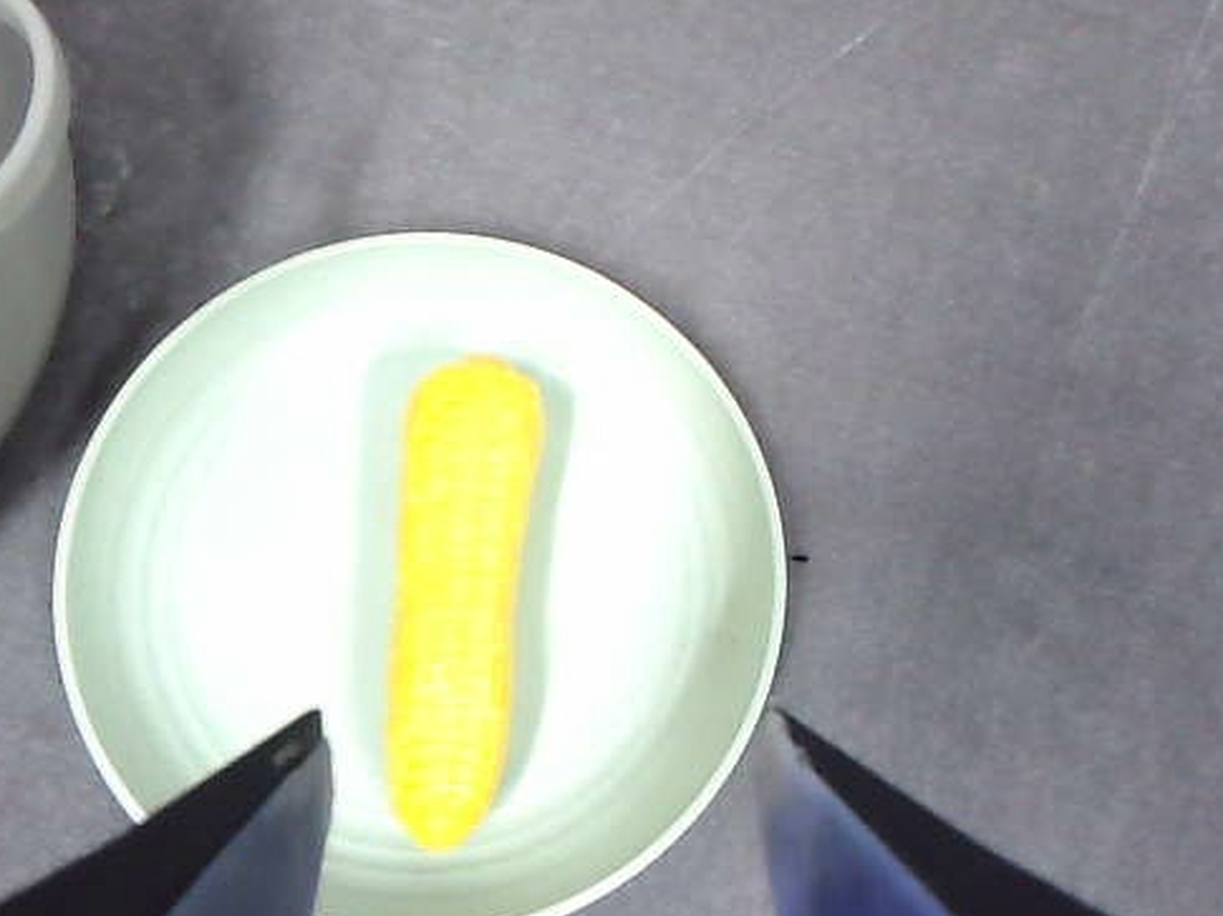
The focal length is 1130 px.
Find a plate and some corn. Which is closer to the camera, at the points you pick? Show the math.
Plate: at (205, 551), depth ≈ 33.6 cm
Corn: at (460, 627), depth ≈ 29.9 cm
Comparison: 29.9 < 33.6
Closer: corn
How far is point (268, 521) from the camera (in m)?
0.339
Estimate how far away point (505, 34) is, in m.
0.391
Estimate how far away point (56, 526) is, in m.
0.343
